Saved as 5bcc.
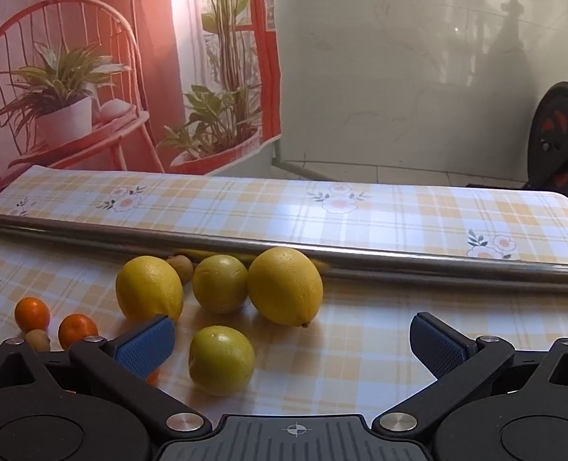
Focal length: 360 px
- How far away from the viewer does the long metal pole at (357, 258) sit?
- I'd say 29.5 centimetres.
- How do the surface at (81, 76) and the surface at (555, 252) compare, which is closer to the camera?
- The nearer one is the surface at (555, 252).
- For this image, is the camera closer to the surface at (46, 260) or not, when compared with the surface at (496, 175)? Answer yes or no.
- Yes.
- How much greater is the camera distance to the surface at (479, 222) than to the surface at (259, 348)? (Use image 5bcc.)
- The surface at (479, 222) is 10.0 centimetres farther back.
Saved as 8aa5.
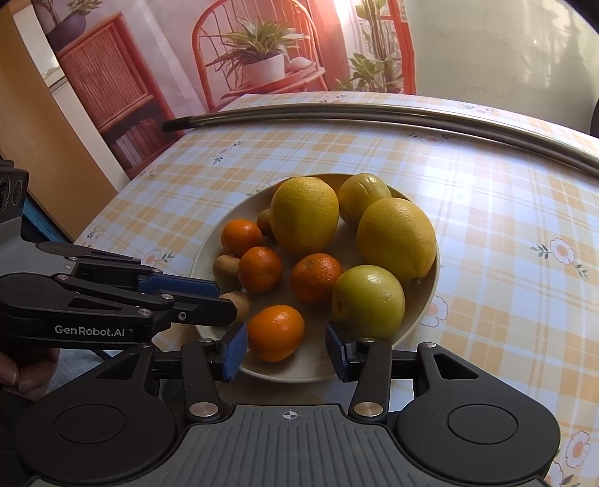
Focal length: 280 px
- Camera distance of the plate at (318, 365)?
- 16.5 centimetres, roughly.
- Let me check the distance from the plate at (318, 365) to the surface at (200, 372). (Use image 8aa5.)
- It comes to 10.9 centimetres.
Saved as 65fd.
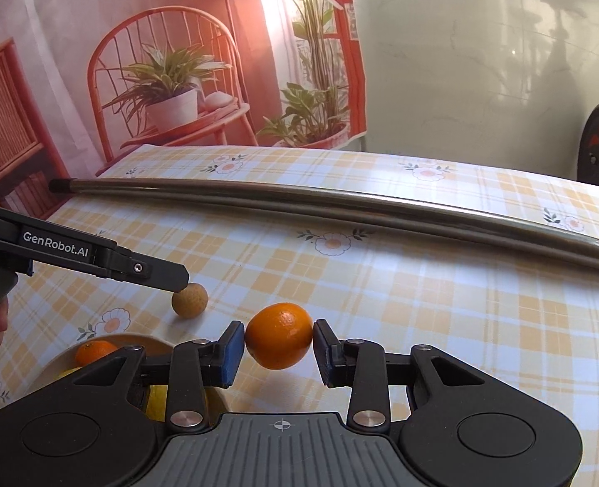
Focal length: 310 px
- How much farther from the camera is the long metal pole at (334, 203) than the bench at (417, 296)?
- Around 6.6 centimetres deeper.
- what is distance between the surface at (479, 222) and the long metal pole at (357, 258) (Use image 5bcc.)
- Looks like 17.4 centimetres.
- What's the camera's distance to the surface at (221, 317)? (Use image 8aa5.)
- Roughly 17.0 centimetres.
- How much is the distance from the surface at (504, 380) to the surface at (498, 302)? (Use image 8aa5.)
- Close to 5.9 centimetres.
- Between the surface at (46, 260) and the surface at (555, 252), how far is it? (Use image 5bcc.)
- Around 56.7 centimetres.
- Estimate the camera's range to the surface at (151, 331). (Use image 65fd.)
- 22.2 centimetres from the camera.
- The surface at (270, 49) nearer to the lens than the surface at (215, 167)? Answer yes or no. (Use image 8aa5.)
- No.
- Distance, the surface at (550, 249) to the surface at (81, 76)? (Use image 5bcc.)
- Around 88.7 centimetres.
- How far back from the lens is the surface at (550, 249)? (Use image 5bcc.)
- Approximately 31.3 centimetres.
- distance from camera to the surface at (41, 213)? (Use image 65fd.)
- Roughly 57.0 centimetres from the viewpoint.
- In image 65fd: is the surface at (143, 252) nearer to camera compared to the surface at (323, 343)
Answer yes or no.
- No.
